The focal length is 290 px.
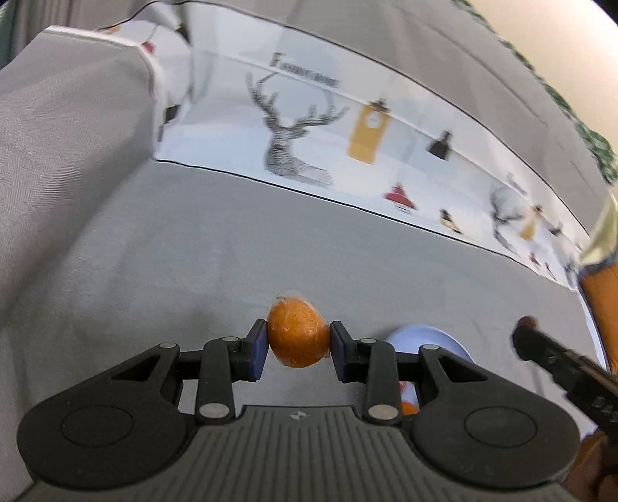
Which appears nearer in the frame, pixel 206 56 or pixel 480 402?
pixel 480 402

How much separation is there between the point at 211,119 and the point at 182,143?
69mm

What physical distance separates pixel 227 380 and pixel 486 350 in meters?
0.466

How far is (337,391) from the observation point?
26.9 centimetres

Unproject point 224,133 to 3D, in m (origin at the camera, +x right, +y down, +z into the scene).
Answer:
(-0.130, -0.210, 0.444)

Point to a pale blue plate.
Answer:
(429,340)

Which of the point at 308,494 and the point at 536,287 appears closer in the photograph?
the point at 308,494

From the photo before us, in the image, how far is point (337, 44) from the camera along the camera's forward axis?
40.2cm

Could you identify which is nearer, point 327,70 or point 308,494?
point 308,494

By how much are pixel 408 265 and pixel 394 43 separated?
0.408 metres

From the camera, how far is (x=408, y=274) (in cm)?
42.2

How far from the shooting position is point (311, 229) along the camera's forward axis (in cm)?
40.0

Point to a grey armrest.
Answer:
[58,135]

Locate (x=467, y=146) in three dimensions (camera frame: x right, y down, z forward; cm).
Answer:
(36.8, -24.7, 52.9)

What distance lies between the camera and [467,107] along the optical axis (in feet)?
1.556

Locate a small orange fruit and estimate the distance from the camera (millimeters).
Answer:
(297, 331), 142 millimeters

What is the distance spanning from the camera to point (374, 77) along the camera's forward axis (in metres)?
0.443

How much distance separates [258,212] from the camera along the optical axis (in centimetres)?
38.1

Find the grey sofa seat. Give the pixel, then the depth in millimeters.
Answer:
(193,251), 305 millimeters

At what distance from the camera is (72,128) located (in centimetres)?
16.1

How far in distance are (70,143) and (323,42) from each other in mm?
432
